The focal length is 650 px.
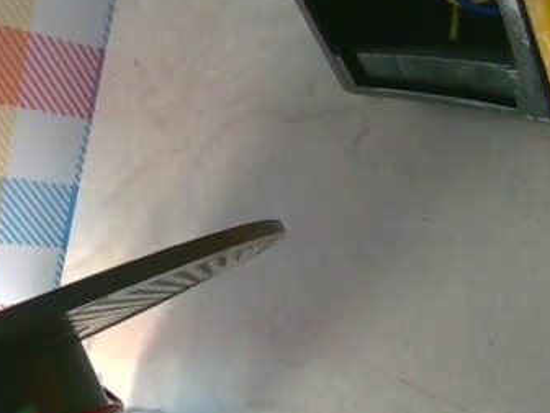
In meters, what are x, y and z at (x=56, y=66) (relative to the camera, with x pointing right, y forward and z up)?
(-0.261, 0.755, 0.168)

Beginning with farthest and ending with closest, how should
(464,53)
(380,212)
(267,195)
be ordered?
1. (267,195)
2. (380,212)
3. (464,53)

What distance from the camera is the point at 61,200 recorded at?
0.811 m

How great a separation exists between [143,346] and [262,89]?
0.259 meters

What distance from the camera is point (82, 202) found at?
2.428 feet

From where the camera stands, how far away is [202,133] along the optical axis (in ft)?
1.695

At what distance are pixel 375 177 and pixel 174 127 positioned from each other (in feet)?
0.833

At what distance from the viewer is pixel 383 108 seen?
0.357 metres

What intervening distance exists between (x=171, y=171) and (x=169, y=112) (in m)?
0.054

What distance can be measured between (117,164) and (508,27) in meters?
0.498

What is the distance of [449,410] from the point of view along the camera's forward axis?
0.982ft

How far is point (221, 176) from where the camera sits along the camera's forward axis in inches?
19.11

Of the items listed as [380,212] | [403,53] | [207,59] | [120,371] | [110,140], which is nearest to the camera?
[403,53]

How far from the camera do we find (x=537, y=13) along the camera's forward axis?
0.694 ft

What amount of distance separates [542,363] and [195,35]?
38.7cm

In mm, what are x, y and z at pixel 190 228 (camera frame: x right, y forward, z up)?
(-69, 515, -18)

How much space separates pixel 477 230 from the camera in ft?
0.985

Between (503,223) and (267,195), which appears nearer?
(503,223)

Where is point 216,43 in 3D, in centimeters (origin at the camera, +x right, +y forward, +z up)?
(-4.7, 51.5, 12.8)

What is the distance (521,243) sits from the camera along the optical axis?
0.282m

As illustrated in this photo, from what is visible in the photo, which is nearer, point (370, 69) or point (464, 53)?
point (464, 53)

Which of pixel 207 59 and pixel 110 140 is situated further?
pixel 110 140

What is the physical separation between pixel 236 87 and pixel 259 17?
51 mm
